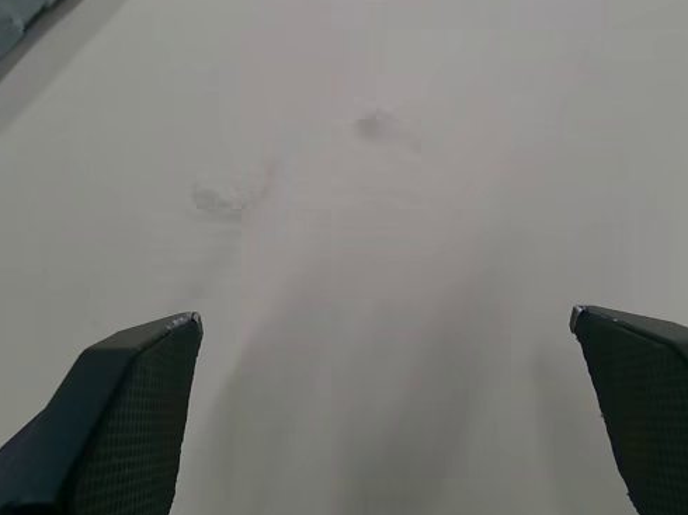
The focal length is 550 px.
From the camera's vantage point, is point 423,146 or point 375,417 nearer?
point 375,417

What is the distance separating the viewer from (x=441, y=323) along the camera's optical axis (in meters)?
0.135

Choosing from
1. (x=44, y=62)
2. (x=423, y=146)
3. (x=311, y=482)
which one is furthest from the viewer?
(x=44, y=62)

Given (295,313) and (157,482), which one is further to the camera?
(295,313)

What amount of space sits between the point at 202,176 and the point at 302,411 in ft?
0.264

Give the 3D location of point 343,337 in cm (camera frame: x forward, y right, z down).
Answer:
(13.7, 0.0, 2.0)

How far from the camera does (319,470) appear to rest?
121 millimetres

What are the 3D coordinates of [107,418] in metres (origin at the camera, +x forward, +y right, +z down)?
(0.061, -0.027, 0.018)

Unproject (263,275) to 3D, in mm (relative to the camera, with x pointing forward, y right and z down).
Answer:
(149, -22, 5)

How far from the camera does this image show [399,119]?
17.0cm

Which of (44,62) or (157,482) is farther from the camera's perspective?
(44,62)

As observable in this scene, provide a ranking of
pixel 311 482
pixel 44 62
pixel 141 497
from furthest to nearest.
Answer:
pixel 44 62, pixel 311 482, pixel 141 497

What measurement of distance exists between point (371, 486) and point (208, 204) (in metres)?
0.092

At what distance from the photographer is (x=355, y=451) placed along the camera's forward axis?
0.123 m

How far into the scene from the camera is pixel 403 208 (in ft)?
0.505

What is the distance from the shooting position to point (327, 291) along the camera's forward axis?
5.68 inches

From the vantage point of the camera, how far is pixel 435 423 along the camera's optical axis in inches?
4.85

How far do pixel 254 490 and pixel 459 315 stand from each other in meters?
0.063

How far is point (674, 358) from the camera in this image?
0.072m

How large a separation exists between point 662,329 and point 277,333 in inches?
3.45

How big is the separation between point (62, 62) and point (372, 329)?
6.25 inches

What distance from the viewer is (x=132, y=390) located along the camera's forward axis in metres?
0.068
